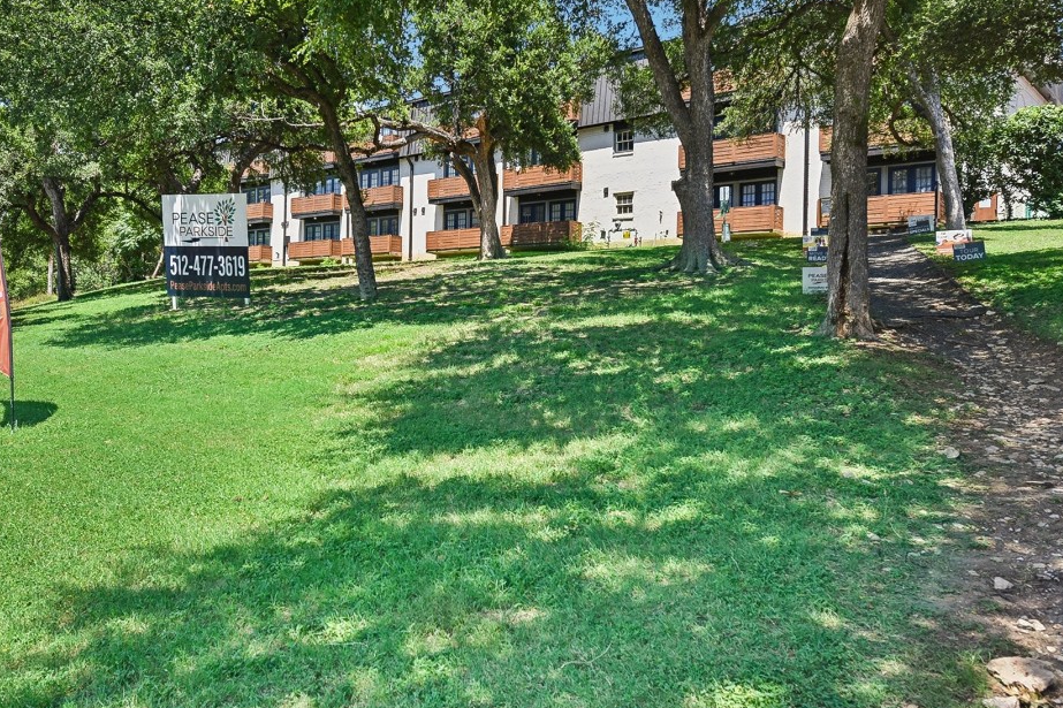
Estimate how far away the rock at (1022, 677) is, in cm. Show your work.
Edges: (987, 663), (1055, 681)
Actual span ≈ 26.8 cm
Span in the image = √((1055 - 987)² + (681 - 663)²) = 70 px
Focal length ≈ 680 px
Depth = focal length · actual span / span in the image = 680 · 26.8 / 70 = 260.3 cm
